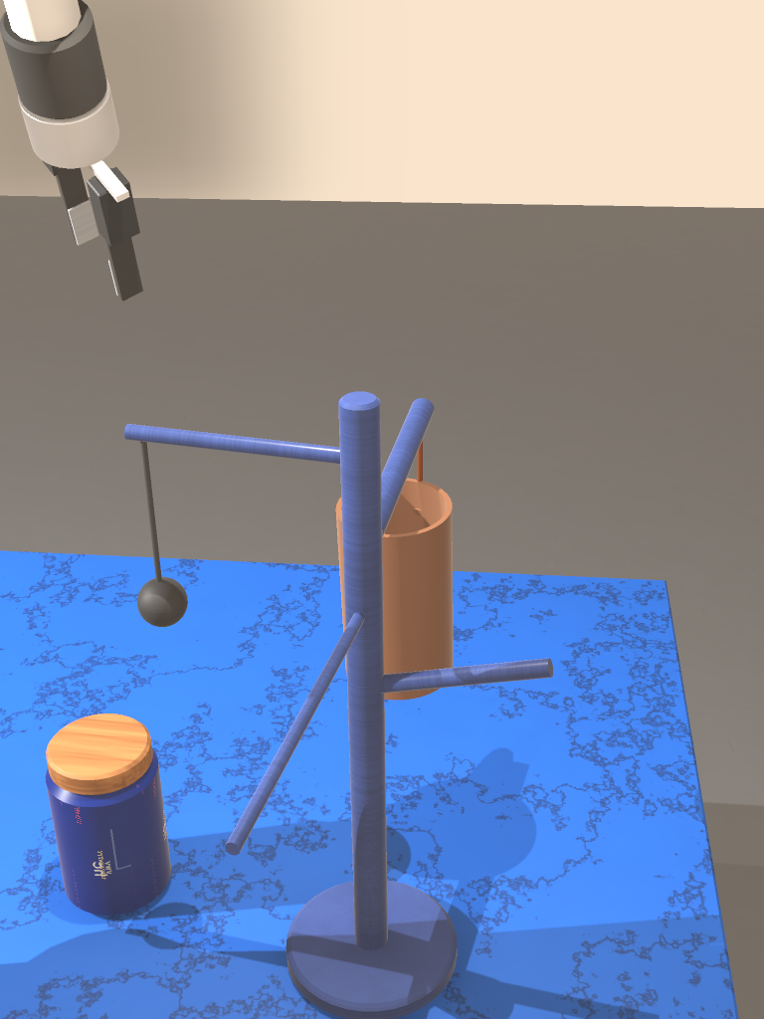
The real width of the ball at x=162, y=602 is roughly 2.6 cm.
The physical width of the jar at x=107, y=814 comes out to 6.6 cm.
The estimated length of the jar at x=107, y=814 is 12.4 cm.
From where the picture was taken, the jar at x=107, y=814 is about 75.8 cm away.
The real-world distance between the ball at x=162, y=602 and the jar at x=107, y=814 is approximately 16.2 cm.
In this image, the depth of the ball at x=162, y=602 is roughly 67.4 cm.
